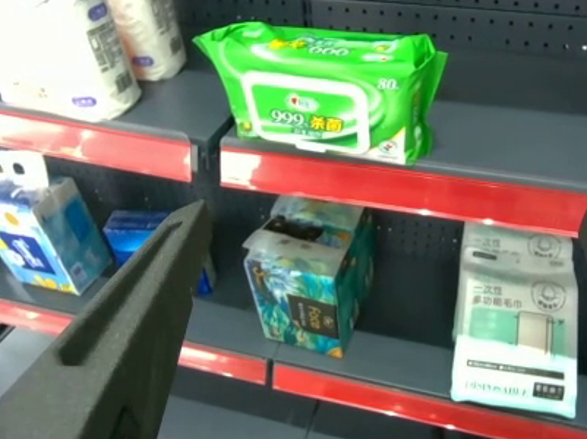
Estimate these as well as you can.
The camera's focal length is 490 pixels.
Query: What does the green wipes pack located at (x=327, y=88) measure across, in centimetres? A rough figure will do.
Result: It's about 11 centimetres across.
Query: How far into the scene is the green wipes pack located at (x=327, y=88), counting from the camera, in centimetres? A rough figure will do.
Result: About 39 centimetres.
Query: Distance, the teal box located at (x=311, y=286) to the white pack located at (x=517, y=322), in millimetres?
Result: It comes to 304 millimetres.
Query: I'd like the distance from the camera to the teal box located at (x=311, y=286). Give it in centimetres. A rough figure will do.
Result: 64 centimetres.
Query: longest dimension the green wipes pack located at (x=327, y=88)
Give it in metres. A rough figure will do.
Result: Around 0.19 metres long.
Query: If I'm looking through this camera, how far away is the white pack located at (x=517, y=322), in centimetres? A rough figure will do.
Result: Its depth is about 70 centimetres.
